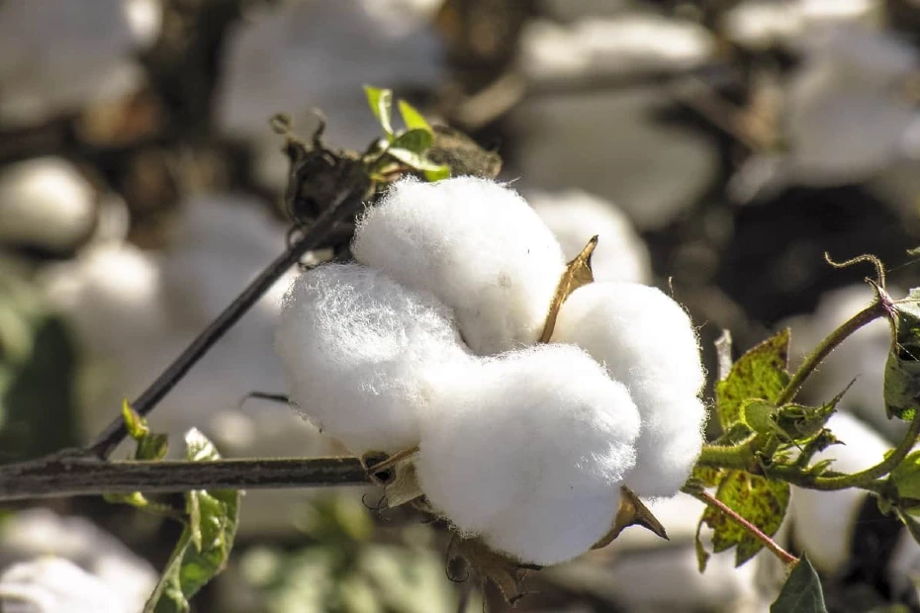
> I'd like the distance from the camera to the cotton branch seen at (229, 318). Answer in a sentence.
From the viewpoint of this photo, the cotton branch seen at (229, 318) is 35.1 centimetres away.
> What is the distance between the camera and the cotton lock seen at (528, 451)? Answer in a sentence.
The depth of the cotton lock seen at (528, 451) is 29.4 centimetres.
> Quick sanity check: pixel (494, 244) more than 60 centimetres out from the camera? True or false?
False.
